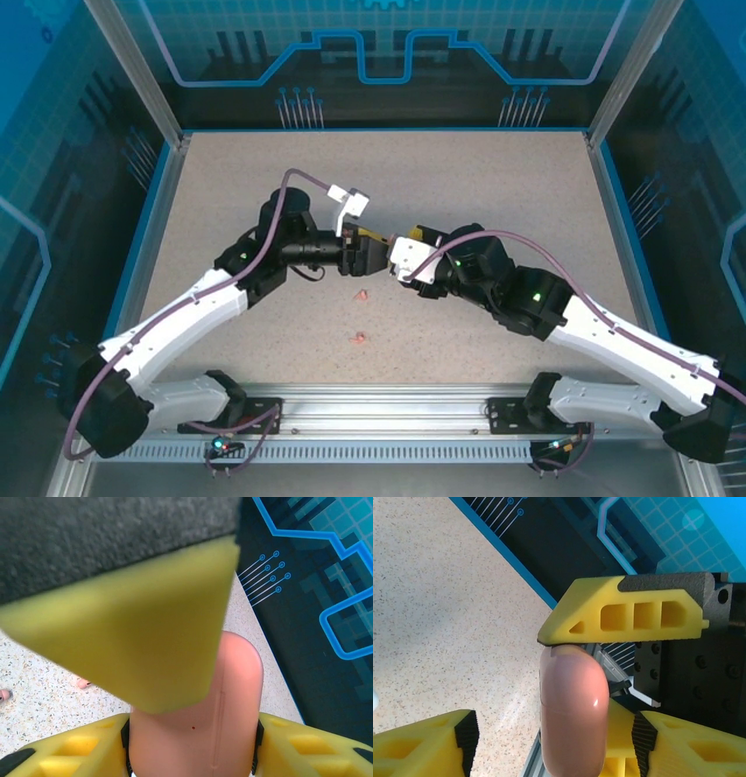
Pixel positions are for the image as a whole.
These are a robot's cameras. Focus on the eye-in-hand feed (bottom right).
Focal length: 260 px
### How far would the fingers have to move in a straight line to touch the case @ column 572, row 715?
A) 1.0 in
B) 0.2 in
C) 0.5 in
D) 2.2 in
A

